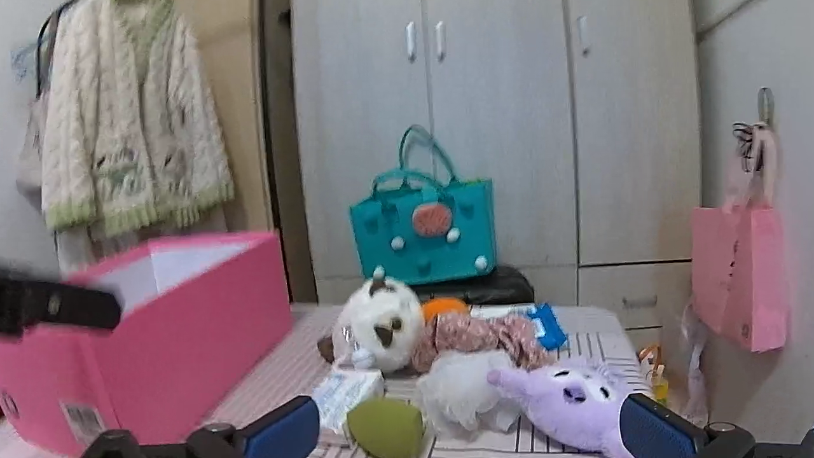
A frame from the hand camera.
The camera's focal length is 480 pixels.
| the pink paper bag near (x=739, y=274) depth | 81 cm |
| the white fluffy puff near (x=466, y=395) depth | 30 cm |
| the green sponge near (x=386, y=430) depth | 28 cm |
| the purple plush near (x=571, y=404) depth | 29 cm |
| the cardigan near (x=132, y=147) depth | 90 cm |
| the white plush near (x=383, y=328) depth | 37 cm |
